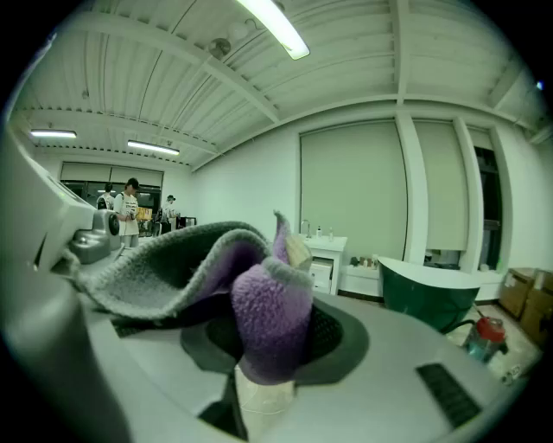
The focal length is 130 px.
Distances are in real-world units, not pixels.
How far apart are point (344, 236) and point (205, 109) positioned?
117.56 inches

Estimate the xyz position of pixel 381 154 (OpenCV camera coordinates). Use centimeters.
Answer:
(141.0, -93.9, 138.6)

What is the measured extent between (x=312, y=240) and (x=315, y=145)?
149.6 centimetres

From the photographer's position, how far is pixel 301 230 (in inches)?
80.83

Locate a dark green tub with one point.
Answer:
(432, 298)

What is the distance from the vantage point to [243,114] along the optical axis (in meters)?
1.84

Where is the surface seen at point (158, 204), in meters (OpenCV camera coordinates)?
(-3.602, -0.557, 3.095)

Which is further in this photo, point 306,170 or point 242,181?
point 242,181

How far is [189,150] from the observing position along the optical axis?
2.80m

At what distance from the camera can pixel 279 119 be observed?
1807mm

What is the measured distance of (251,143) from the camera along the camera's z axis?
2425 mm

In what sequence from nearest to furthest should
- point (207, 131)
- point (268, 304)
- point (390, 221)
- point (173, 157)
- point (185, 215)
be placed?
1. point (268, 304)
2. point (390, 221)
3. point (207, 131)
4. point (173, 157)
5. point (185, 215)

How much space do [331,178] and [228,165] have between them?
2313 mm

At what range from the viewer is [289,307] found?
6.3 centimetres

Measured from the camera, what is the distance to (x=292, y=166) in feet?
6.35

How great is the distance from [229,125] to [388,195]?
9.579 feet

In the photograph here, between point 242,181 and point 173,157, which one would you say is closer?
point 242,181

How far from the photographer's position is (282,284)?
6.4 cm
